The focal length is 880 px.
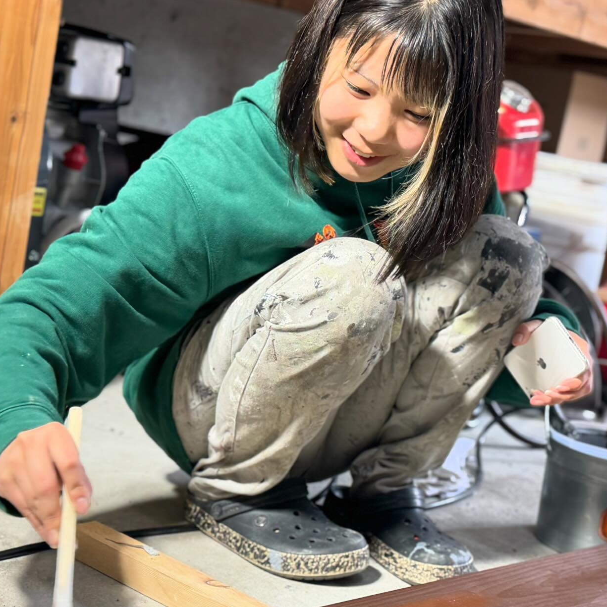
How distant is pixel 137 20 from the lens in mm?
2410

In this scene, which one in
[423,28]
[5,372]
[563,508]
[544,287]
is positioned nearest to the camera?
[5,372]

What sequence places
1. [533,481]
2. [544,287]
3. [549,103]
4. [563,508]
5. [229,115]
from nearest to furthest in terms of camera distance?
[229,115] < [563,508] < [533,481] < [544,287] < [549,103]

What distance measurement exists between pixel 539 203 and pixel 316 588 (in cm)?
145

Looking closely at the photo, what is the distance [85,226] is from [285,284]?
0.21 m

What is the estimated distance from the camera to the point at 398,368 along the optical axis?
3.48 ft

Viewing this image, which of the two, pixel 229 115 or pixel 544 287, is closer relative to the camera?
pixel 229 115

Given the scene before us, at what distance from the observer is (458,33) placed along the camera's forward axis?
84 cm

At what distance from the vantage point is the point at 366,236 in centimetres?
105

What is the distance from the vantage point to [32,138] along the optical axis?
4.34 ft

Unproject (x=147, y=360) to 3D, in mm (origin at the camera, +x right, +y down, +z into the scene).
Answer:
(-194, 71, 1096)

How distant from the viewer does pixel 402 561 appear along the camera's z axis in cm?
105

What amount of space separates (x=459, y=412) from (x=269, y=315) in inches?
12.6

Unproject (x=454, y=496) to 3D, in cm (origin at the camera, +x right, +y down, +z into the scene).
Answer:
(23, 29, 133)

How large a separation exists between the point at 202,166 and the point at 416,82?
0.25 meters

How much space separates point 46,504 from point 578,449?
821 millimetres

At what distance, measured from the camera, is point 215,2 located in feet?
8.54

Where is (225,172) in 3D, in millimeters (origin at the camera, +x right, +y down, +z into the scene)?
(-85, -143, 955)

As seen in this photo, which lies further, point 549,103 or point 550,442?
point 549,103

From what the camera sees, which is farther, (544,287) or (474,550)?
(544,287)

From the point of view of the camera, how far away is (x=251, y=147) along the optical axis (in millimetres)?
985

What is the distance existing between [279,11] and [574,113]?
97 cm

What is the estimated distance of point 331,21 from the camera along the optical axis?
2.83ft
